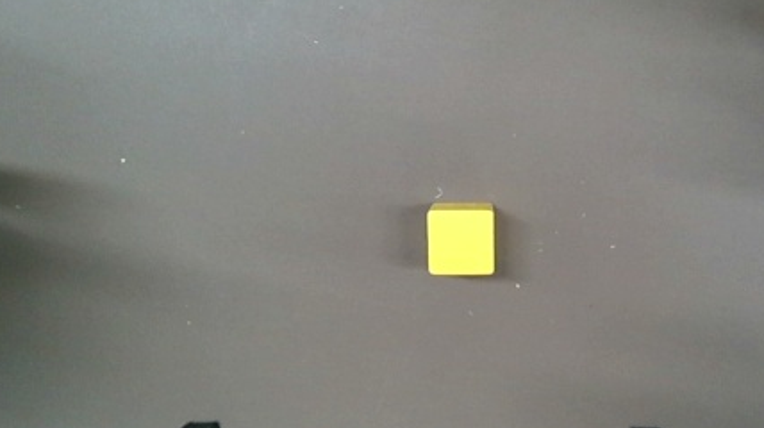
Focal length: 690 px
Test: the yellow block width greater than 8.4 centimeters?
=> nope
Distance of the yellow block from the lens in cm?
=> 51.5
